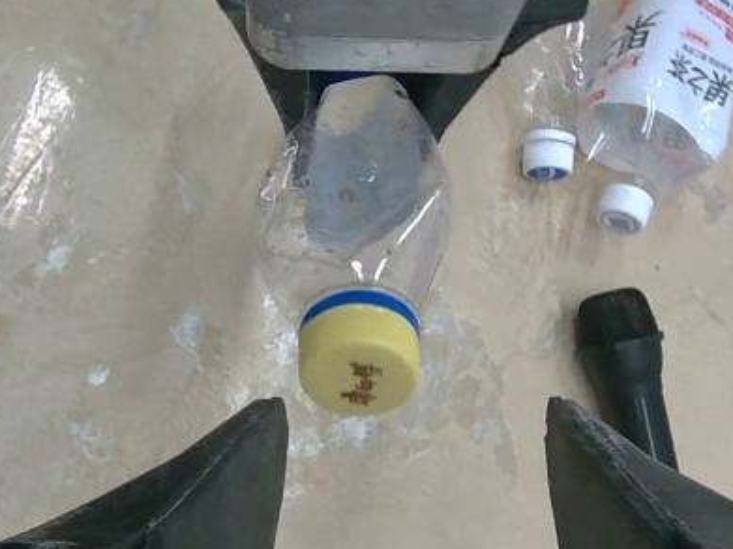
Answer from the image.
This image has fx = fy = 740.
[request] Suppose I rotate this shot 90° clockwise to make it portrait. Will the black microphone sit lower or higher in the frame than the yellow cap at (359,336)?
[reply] lower
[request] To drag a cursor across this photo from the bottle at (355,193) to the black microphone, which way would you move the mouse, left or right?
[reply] right
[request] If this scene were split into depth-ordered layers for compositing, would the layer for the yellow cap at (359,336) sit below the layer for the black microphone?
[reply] no
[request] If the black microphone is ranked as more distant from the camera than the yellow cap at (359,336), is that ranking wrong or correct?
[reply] correct
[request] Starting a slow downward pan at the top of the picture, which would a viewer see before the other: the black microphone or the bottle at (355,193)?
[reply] the bottle
